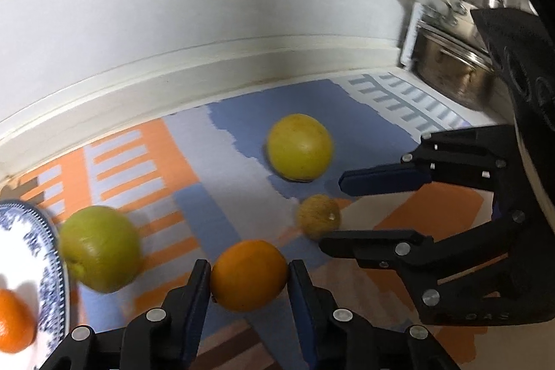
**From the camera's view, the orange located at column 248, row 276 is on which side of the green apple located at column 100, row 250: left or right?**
Right.

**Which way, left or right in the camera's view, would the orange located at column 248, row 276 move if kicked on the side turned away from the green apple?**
Left.

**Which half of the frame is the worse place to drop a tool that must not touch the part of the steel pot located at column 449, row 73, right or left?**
Right.

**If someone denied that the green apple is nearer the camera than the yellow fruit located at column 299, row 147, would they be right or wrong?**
Wrong.

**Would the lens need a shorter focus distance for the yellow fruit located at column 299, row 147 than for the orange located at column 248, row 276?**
No.

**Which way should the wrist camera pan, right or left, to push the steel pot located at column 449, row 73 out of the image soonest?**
Left.

